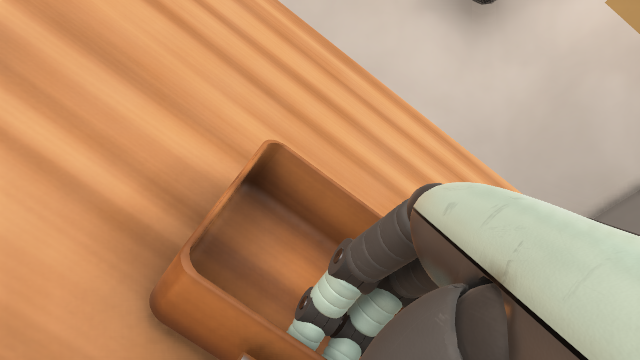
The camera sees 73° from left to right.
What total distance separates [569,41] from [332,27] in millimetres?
566

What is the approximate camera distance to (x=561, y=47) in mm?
1027

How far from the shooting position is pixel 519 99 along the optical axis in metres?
1.115

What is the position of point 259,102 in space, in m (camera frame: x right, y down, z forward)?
(-0.044, -0.057, 0.320)

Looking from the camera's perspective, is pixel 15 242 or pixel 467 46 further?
pixel 467 46

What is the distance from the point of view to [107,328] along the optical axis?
0.165m

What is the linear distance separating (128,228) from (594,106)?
1184 millimetres

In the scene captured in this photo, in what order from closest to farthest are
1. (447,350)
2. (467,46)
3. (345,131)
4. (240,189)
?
(447,350) < (240,189) < (345,131) < (467,46)

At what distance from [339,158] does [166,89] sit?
133 mm

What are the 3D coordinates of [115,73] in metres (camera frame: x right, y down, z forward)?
(-0.119, -0.062, 0.254)

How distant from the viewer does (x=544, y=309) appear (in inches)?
2.41

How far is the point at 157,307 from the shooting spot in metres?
0.168

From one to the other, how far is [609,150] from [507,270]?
1.277 m

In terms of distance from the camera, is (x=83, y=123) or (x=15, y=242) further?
(x=83, y=123)

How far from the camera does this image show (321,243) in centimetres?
25.4

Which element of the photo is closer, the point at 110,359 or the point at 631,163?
the point at 110,359

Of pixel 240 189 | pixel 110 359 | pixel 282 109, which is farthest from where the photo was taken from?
pixel 282 109

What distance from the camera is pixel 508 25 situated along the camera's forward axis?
1031 millimetres

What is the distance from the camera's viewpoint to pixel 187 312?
0.535 feet

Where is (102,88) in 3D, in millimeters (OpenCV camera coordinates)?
(-120, -51, 241)

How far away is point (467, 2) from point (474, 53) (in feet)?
0.405

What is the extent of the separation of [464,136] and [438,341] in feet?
3.949

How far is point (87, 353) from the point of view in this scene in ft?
0.512
